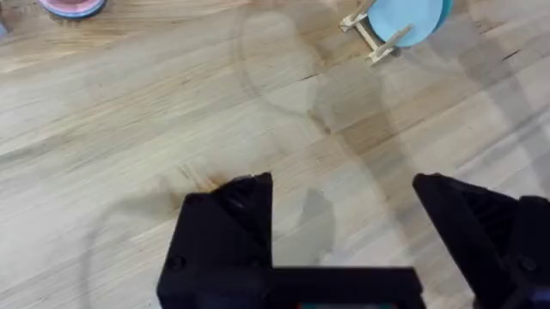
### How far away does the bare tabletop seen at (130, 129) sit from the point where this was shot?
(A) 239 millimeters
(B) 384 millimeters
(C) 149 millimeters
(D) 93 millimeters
B

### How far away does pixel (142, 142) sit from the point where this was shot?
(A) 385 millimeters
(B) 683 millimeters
A

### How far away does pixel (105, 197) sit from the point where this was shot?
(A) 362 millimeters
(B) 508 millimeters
A

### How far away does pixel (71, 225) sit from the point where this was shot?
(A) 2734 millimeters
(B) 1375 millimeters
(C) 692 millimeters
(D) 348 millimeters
D

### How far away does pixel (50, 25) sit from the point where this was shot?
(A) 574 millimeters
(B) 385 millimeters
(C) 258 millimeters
B

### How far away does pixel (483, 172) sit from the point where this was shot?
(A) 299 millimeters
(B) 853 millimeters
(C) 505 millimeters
C

